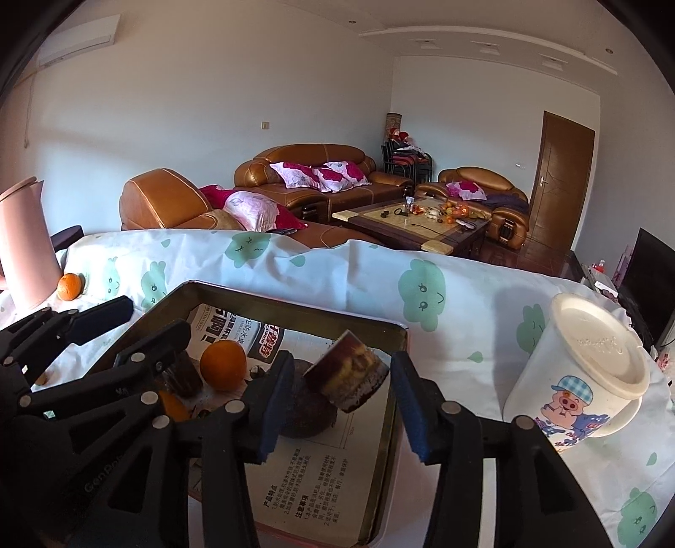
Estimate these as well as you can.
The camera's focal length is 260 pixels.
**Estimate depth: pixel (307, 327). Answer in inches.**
It's about 8.1in away.

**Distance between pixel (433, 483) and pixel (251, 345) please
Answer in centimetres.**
~17.5cm

